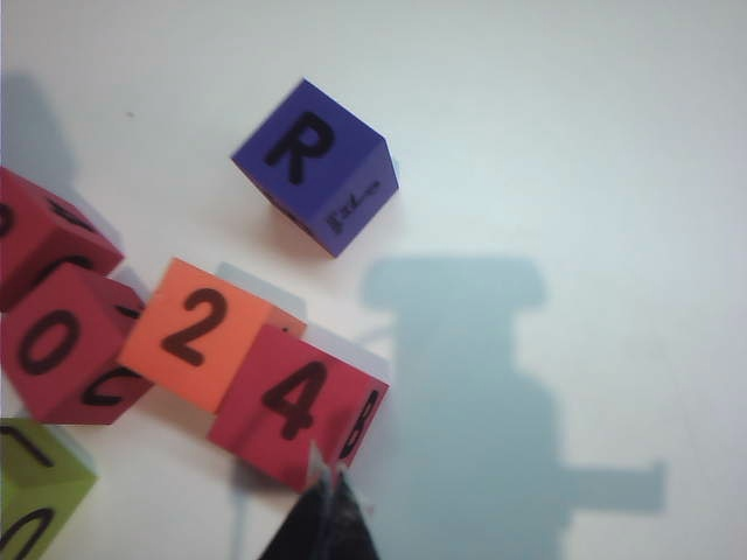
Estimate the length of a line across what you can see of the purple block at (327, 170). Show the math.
Physical size: about 6.7 cm
Edge pixels: (267, 118), (375, 211)
Size in pixels = sqrt((375 - 267)^2 + (211 - 118)^2) = 143 px
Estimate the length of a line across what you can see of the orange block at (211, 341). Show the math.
Physical size: about 4.9 cm
Edge pixels: (182, 396), (240, 289)
Size in pixels = sqrt((240 - 182)^2 + (396 - 289)^2) = 122 px
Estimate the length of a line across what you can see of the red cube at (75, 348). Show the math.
Physical size: about 7.1 cm
Edge pixels: (75, 265), (75, 422)
Size in pixels = 422 - 265 = 157 px
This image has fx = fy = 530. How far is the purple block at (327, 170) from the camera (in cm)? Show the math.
Distance = focal length * physical size / size in pixels = 530 * 6.7 / 143 = 24.8 cm
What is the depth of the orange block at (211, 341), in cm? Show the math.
Distance = focal length * physical size / size in pixels = 530 * 4.9 / 122 = 21.3 cm
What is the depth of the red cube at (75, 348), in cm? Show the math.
Distance = focal length * physical size / size in pixels = 530 * 7.1 / 157 = 24.0 cm
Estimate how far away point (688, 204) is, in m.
0.252
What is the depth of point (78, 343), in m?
0.228
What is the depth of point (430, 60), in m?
0.292
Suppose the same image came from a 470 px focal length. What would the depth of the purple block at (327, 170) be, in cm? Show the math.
Distance = focal length * physical size / size in pixels = 470 * 6.7 / 143 = 22.0 cm
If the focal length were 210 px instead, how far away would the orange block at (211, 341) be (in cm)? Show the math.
Distance = focal length * physical size / size in pixels = 210 * 4.9 / 122 = 8.4 cm
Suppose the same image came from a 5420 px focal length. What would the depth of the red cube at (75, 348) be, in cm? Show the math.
Distance = focal length * physical size / size in pixels = 5420 * 7.1 / 157 = 245.1 cm
